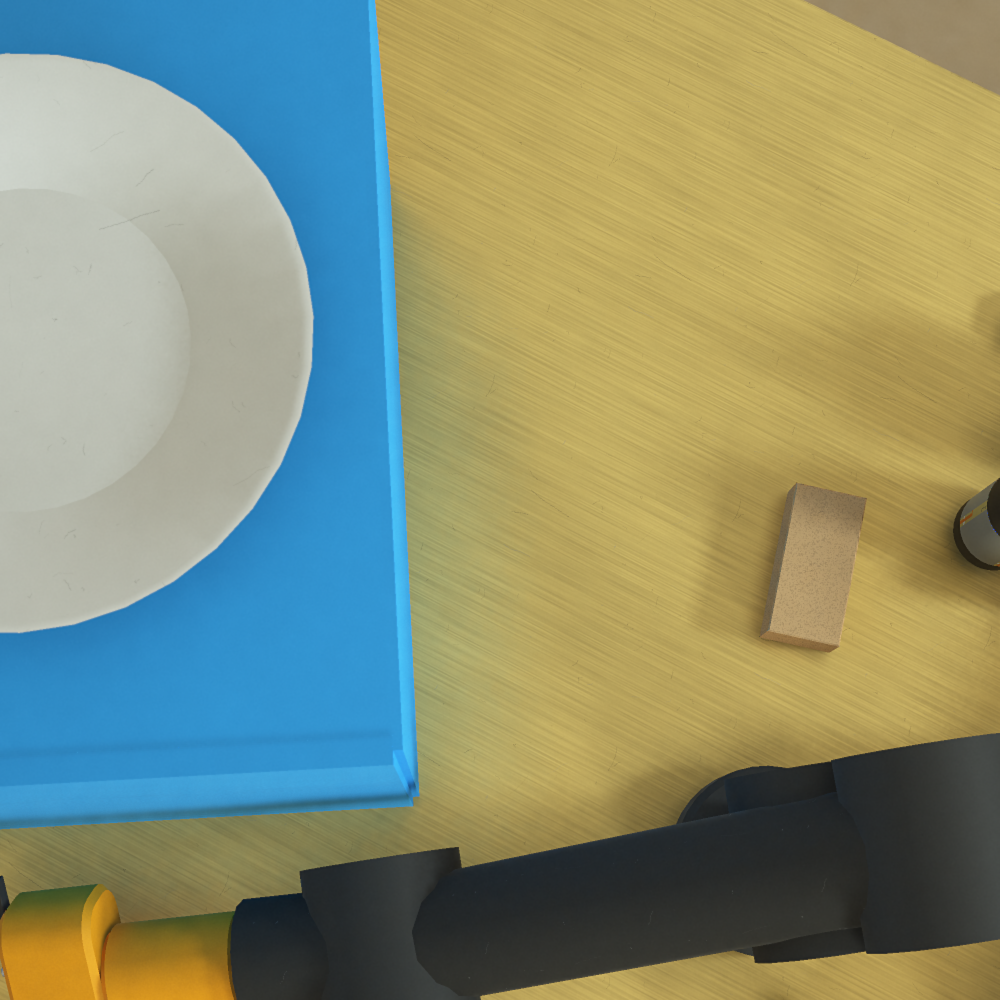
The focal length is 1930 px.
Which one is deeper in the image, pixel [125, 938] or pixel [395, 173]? Pixel [395, 173].
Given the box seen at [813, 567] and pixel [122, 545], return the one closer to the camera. Pixel [122, 545].
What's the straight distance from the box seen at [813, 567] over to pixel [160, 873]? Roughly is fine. 15 inches.
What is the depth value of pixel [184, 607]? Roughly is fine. 27 inches.
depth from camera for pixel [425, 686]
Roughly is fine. 42 inches.
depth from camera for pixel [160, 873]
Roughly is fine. 41 inches.
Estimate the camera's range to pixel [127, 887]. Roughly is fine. 41 inches.
